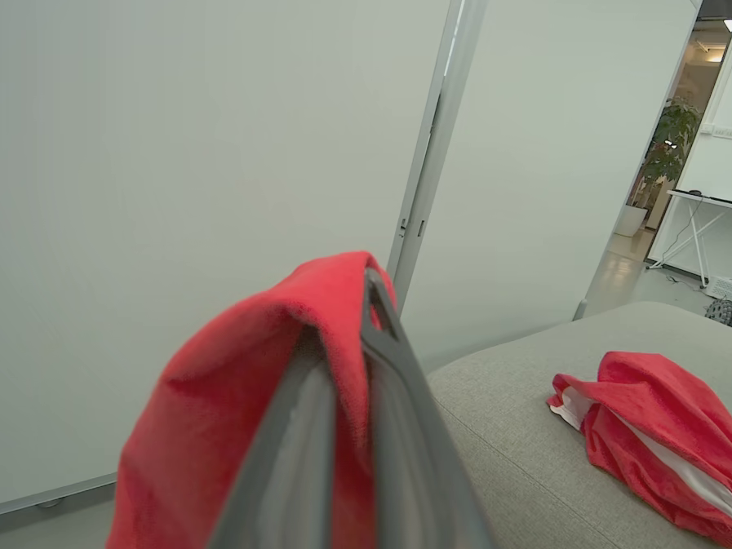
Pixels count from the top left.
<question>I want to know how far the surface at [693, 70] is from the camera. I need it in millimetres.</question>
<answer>It's about 3539mm away.</answer>
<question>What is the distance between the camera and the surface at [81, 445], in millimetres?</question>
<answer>The depth is 539mm.</answer>
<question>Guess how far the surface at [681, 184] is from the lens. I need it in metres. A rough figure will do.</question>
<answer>The surface at [681, 184] sits about 3.43m away.</answer>
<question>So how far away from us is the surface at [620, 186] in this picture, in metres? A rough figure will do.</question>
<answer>Approximately 1.28m.</answer>
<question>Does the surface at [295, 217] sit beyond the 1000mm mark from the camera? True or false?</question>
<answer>False.</answer>
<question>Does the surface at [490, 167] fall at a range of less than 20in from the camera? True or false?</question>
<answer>False.</answer>
